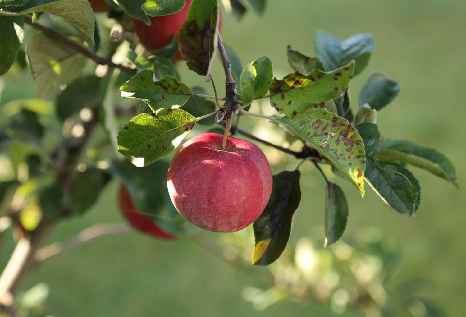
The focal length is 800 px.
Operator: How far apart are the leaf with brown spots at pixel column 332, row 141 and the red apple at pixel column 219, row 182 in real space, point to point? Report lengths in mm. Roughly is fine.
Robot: 78 mm
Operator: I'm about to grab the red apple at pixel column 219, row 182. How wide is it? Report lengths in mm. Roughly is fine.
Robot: 69 mm
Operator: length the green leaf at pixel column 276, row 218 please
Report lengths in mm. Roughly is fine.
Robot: 72 mm
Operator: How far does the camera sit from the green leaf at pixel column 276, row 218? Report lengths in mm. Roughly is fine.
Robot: 585 mm
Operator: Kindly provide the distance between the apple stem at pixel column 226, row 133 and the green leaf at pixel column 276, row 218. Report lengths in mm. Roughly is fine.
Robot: 84 mm
